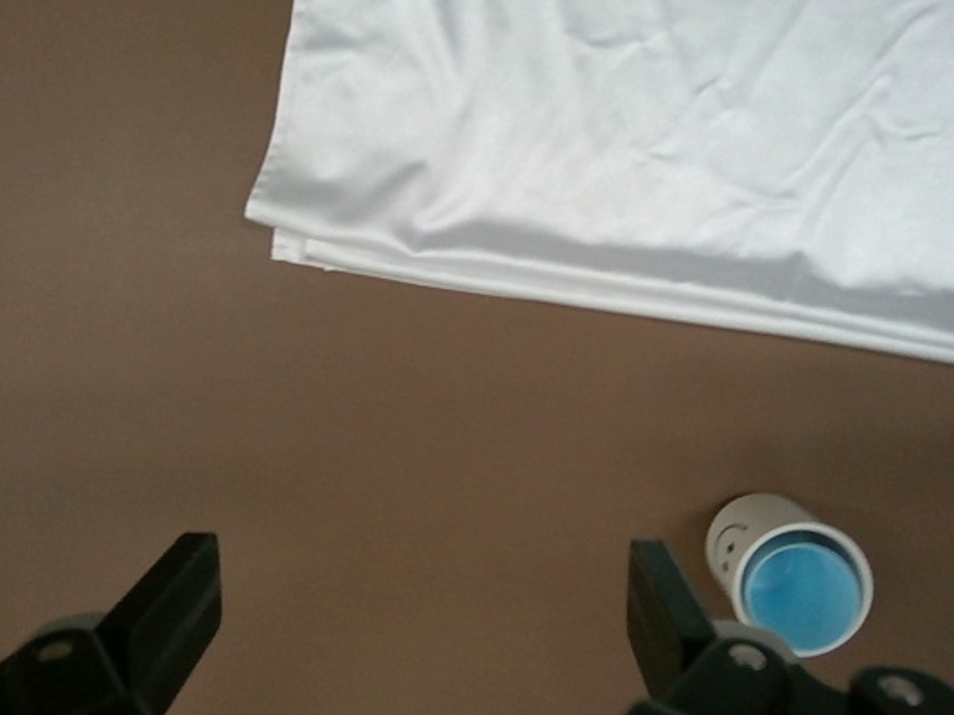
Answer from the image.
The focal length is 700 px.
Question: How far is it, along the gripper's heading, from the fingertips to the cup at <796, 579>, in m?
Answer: approx. 0.299 m

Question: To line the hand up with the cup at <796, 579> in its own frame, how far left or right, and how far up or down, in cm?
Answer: right: 23.5 cm, down: 15.1 cm

